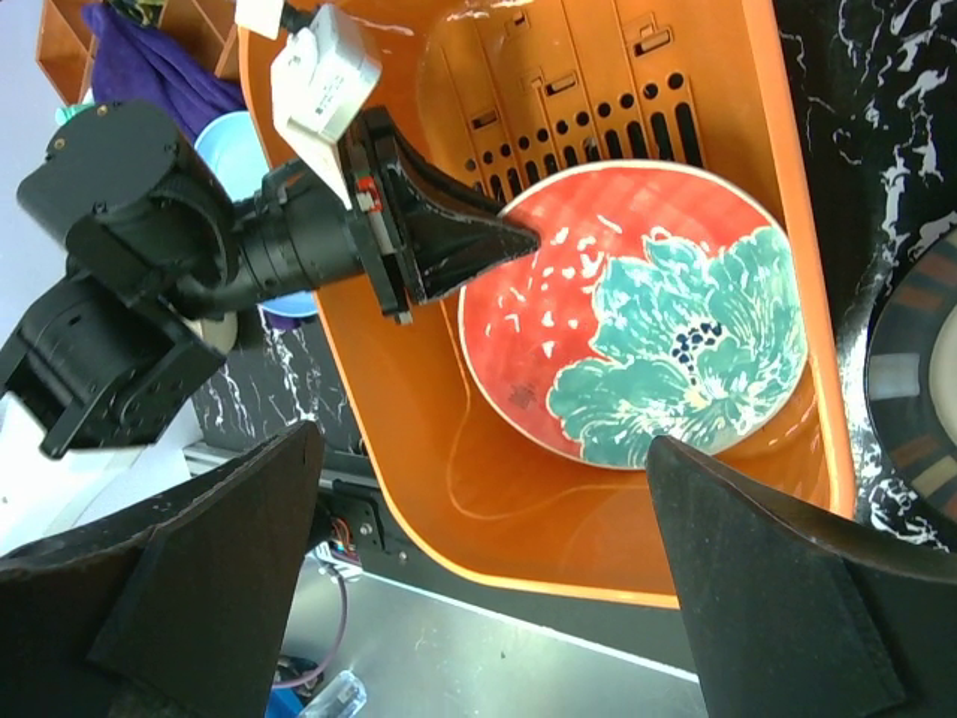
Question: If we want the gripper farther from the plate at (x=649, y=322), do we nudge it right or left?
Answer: left

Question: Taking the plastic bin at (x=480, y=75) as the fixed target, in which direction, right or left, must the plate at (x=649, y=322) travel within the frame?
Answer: left

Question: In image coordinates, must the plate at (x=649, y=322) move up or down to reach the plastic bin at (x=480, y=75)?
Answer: up

